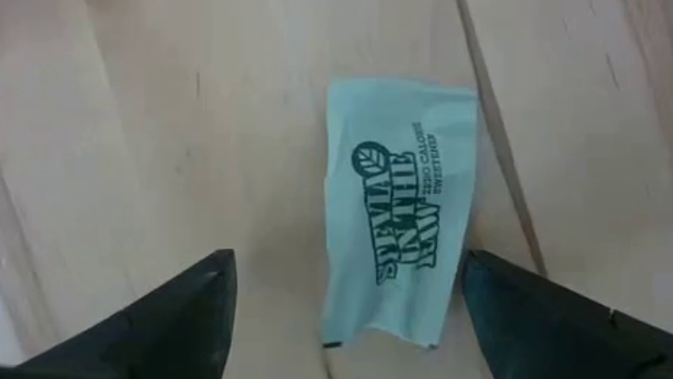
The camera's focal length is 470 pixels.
How far do you reckon the table at pixel column 133, row 113 is from point column 284, row 77? [centimeters] Roughly is fine. Format: JSON
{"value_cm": 4}
The table at pixel column 133, row 113 is how far from the camera? [centimeters] Roughly is fine. Format: JSON
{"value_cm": 11}
For this image, determine the depth of point column 643, row 65. [centimeters] Roughly is fine. Format: JSON
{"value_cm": 11}
What distance separates point column 330, row 174 from the camera? [centimeters] Roughly is fine. Format: JSON
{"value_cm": 10}
